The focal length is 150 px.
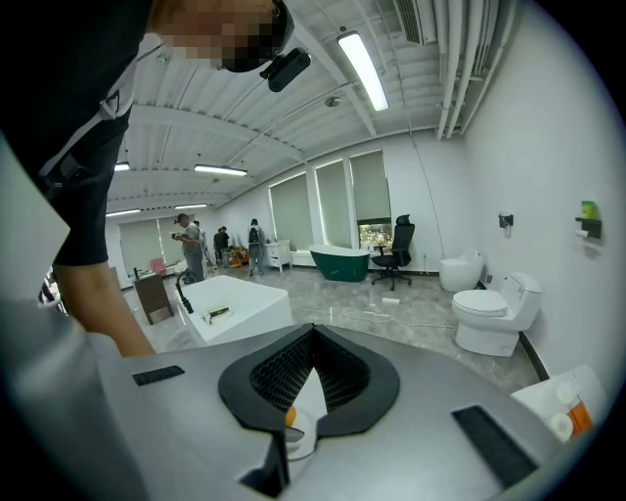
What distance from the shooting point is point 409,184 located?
227.7 cm

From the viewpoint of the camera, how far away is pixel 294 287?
273.4cm

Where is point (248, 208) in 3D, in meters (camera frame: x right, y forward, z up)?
(-2.287, 4.831, 1.527)

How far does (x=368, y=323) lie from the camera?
4.845 ft

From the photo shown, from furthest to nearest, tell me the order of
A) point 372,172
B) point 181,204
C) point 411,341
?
point 181,204
point 372,172
point 411,341

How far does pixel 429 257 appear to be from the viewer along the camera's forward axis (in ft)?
7.526

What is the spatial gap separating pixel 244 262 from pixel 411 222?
5.108 m

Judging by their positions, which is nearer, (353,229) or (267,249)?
(353,229)

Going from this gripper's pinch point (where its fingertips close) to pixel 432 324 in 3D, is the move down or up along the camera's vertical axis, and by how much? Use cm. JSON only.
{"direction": "down", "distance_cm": 69.0}

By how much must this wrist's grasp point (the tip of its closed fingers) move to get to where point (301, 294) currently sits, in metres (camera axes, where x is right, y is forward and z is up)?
(-0.203, 2.314, -0.641)

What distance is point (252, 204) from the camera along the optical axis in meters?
4.678

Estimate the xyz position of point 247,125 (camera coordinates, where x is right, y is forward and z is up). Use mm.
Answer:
(-1050, 1806, 2009)

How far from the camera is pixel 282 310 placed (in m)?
1.130

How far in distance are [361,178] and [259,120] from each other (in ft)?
7.104

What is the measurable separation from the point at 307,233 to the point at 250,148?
7.660 feet

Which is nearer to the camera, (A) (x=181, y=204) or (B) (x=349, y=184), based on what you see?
(B) (x=349, y=184)

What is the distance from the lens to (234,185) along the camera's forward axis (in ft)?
13.890

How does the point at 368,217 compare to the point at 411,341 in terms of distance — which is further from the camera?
the point at 368,217

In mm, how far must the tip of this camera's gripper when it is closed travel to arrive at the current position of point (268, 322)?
1069

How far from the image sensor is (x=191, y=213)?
15.136 feet

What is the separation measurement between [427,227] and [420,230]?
149mm

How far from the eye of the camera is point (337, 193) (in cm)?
314.8

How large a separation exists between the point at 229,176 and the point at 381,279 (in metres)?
4.334

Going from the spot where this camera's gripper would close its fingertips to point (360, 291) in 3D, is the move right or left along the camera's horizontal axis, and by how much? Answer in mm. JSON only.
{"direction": "right", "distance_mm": 739}

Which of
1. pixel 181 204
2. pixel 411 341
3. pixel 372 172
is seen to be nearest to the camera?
pixel 411 341

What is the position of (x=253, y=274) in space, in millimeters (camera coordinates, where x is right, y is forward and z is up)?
(-1646, 3846, -597)

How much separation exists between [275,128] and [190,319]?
285.9cm
